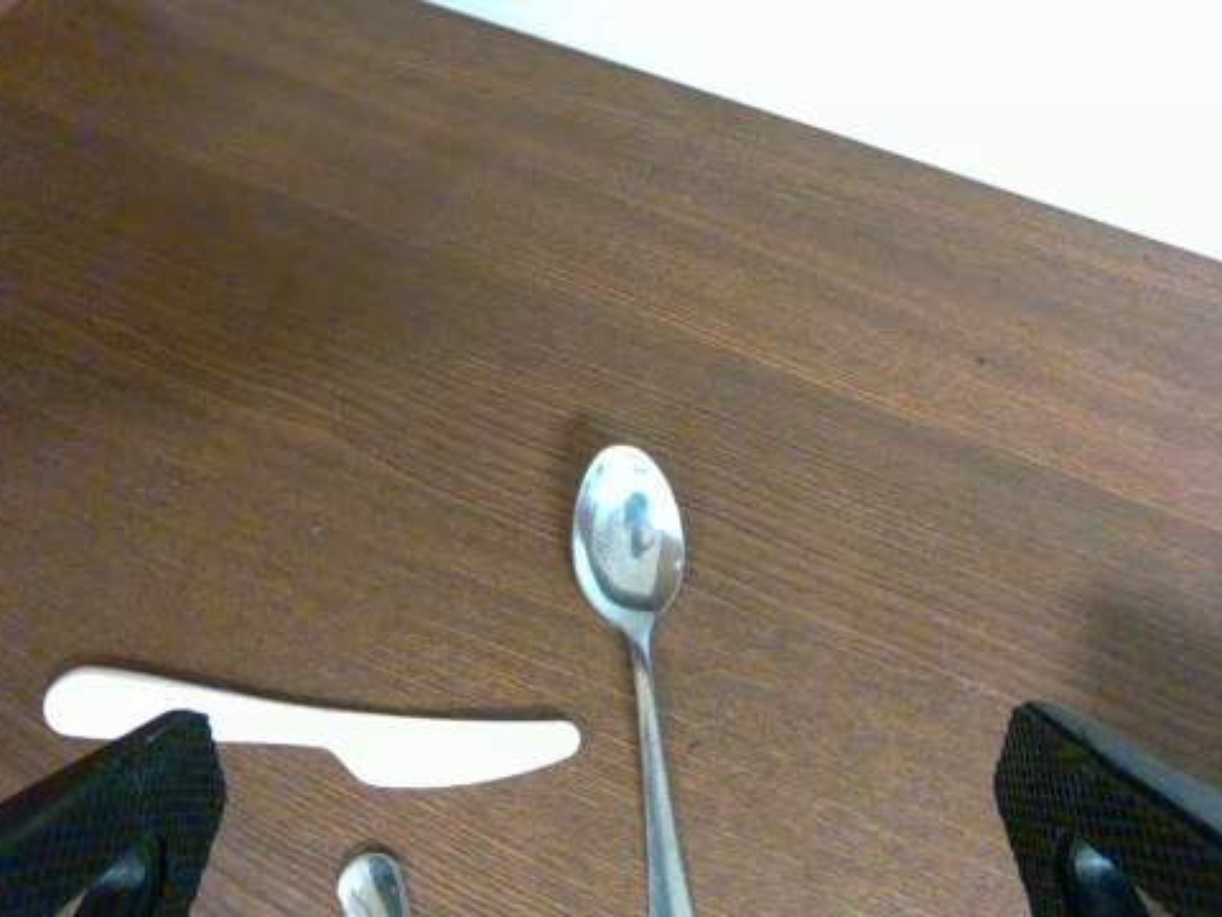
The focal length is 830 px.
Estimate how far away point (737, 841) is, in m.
0.27
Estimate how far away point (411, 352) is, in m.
0.35
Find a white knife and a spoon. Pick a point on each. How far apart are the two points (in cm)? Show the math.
White knife: at (413, 752), depth ≈ 27.6 cm
Spoon: at (627, 543), depth ≈ 29.6 cm
Gap across the image ≈ 9.9 cm
Depth gap = 29.6 - 27.6 = 2.0 cm
Distance = √(gap across the image² + depth gap²) = √(9.9² + 2.0²) = 10.1 cm
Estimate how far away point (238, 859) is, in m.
0.26
